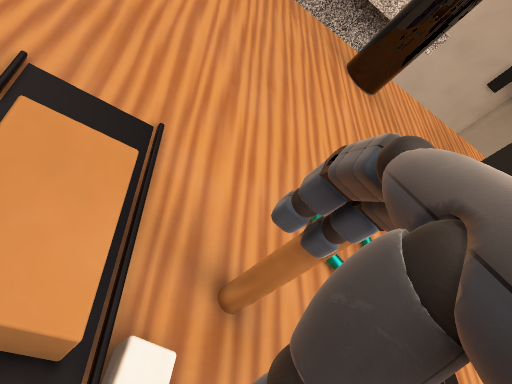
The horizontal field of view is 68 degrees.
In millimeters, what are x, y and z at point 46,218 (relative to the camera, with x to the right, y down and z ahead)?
(-99, 13, 180)

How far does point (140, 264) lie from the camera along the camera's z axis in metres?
0.24

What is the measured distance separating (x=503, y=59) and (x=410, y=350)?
4.98 meters

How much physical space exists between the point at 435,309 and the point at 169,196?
0.780ft

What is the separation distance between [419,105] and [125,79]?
2.607 ft

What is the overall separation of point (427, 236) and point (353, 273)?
1.5 centimetres

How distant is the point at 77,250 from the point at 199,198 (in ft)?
0.42

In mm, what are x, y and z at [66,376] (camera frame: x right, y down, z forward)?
(-90, 88, 182)

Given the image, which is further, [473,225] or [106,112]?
[106,112]

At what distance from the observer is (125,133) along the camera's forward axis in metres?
0.29

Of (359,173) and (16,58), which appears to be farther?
(16,58)

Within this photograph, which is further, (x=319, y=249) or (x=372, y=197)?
(x=319, y=249)

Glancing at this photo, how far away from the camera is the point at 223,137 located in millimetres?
363

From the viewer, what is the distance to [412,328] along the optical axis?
2.55 inches

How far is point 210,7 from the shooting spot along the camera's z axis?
0.50 metres

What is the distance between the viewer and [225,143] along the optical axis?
1.181 ft

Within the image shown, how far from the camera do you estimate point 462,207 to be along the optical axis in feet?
0.23

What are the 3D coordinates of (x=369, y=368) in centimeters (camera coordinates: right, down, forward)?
(2.0, 3.2, 6.9)

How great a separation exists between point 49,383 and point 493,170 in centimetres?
19.8

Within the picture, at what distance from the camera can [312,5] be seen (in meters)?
1.21

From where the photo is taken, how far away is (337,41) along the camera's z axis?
78.7 cm

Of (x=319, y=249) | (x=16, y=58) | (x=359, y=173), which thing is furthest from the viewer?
(x=16, y=58)

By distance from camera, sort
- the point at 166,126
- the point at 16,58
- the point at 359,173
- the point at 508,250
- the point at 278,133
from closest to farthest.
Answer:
the point at 508,250
the point at 359,173
the point at 16,58
the point at 166,126
the point at 278,133
